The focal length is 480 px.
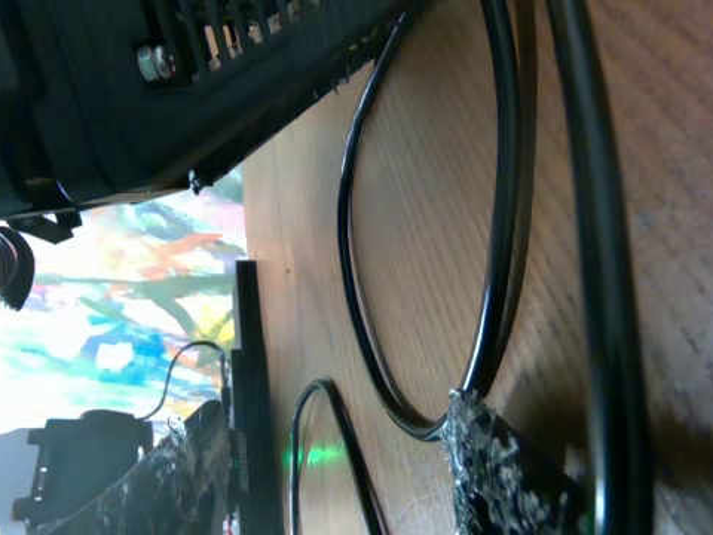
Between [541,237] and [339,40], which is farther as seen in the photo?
[339,40]

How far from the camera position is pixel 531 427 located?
8.8 cm

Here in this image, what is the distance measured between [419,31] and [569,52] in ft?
0.203

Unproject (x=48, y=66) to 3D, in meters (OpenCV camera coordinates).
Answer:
(-0.057, -0.037, 0.084)

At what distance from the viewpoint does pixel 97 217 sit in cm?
91.2

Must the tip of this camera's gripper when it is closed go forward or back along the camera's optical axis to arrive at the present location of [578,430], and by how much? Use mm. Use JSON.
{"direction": "back", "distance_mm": 17}

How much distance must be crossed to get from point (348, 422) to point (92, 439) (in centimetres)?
26.4

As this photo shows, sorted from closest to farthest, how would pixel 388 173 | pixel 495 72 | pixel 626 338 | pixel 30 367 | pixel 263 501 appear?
pixel 626 338 → pixel 495 72 → pixel 388 173 → pixel 263 501 → pixel 30 367

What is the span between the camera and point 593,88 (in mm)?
73

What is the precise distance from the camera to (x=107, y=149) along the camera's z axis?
8.9 centimetres

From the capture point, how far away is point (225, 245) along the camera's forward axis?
1.021 m

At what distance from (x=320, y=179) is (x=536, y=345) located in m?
0.167

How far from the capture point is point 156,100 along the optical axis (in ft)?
0.301

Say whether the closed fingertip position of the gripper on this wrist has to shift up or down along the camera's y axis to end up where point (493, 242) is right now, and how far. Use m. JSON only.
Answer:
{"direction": "up", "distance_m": 0.039}

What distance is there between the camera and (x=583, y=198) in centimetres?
7.5

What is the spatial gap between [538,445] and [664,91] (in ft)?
0.192

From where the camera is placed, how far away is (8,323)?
3.408 feet

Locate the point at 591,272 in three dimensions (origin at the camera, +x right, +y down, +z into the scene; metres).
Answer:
(0.035, 0.001, 0.074)

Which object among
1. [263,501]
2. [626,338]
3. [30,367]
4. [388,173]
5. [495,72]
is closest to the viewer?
[626,338]

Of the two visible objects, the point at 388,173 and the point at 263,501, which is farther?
the point at 263,501

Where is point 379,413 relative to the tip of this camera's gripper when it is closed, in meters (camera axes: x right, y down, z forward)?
(0.014, 0.013, 0.064)

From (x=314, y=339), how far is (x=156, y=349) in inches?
43.14

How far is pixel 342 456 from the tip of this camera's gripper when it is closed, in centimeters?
11.3

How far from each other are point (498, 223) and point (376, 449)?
10.0 centimetres

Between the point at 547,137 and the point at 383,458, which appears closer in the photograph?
the point at 547,137

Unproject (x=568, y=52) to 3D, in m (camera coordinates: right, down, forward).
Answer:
(0.033, -0.034, 0.078)

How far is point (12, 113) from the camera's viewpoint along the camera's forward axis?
8.1 cm
